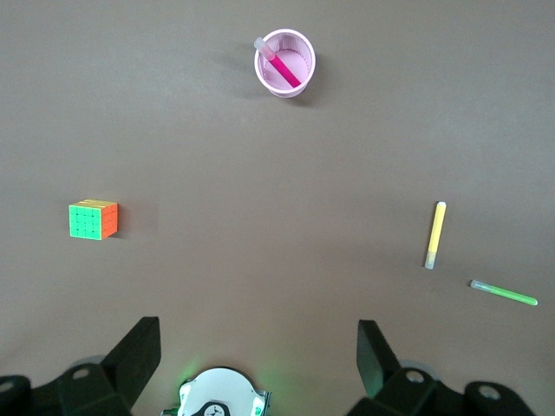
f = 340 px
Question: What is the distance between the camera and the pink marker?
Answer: approximately 477 mm

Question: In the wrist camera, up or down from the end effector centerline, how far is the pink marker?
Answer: 271 mm up

